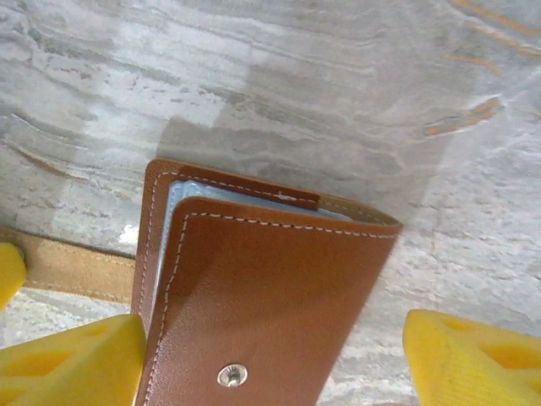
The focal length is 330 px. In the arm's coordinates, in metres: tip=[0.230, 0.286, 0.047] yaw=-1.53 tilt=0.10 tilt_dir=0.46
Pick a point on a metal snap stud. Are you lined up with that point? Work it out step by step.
Metal snap stud: pixel (232, 376)
Where the gripper would land: (275, 328)
Offset right in the image ≈ -0.014 m
Offset up in the image ≈ -0.016 m
Image right, in the arm's axes = (cos(yaw), sin(yaw)) = (cos(-1.53), sin(-1.53)) = (0.041, -0.999)
Image up, in the arm's axes = (-sin(yaw), cos(yaw)) = (0.999, 0.041)
Move = offset right · image right + offset up · image up = -0.014 · (0.041, -0.999) + (-0.016) · (0.999, 0.041) = (-0.017, 0.013) m
Goal = tip + move = (0.230, 0.286) + (-0.017, 0.013) = (0.213, 0.299) m
Distance to move = √((-0.017)² + 0.013²) = 0.021 m
Lined up (within 0.02 m)? 0.021 ≥ 0.02, so no
